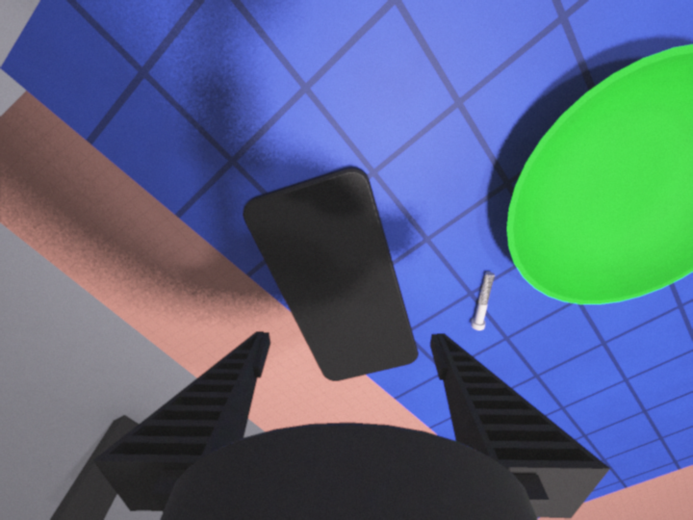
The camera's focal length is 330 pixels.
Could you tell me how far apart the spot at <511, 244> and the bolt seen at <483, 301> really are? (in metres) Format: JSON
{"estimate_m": 0.058}

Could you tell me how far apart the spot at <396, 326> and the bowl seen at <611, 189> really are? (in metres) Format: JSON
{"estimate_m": 0.151}

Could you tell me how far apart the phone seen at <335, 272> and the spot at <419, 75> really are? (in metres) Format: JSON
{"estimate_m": 0.116}

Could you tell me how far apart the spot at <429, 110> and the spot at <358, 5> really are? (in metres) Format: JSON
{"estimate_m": 0.057}

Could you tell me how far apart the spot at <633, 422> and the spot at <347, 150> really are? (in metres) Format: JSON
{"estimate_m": 0.360}

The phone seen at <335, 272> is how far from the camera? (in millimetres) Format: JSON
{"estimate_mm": 206}

